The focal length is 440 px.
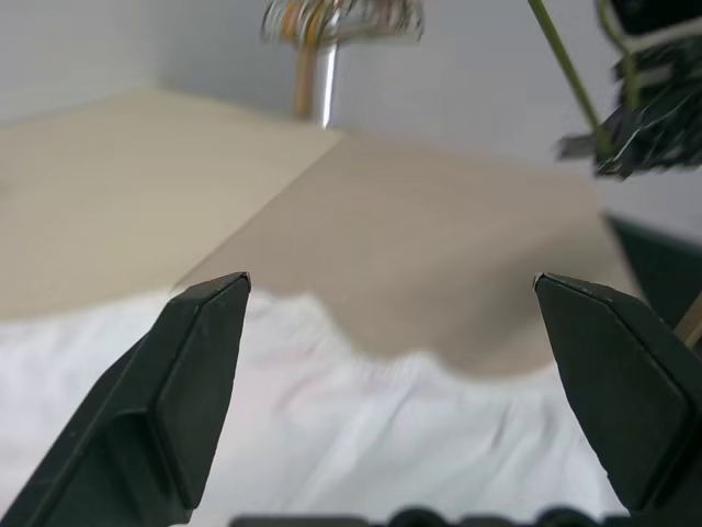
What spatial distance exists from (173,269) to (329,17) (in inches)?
19.55

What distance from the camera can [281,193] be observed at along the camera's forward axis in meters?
0.552

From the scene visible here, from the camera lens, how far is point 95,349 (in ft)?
0.929

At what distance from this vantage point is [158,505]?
0.065 meters

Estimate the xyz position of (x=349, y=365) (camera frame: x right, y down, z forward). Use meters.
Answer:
(0.000, 0.070, 0.305)

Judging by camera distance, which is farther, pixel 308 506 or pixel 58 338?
pixel 58 338

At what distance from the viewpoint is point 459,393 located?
0.294 meters

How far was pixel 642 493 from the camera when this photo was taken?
68mm

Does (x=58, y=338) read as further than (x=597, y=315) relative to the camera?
Yes

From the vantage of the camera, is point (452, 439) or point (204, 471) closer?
point (204, 471)

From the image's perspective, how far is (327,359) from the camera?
305mm

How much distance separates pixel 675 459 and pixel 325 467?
7.50 inches

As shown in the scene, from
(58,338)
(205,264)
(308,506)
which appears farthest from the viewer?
(205,264)

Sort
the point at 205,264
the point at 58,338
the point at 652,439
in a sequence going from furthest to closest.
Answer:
1. the point at 205,264
2. the point at 58,338
3. the point at 652,439

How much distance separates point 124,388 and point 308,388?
0.223 m

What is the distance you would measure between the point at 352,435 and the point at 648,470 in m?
0.193

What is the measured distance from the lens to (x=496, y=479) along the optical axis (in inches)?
9.24

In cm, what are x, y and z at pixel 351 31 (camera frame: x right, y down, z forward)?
(0.4, -38.4, 70.1)

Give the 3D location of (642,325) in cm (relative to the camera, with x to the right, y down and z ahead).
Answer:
(5.0, 1.0, 7.3)

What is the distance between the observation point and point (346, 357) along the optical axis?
1.022 ft

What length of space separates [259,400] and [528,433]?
167 millimetres

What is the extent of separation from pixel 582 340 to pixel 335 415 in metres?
0.194

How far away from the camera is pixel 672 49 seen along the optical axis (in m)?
0.179
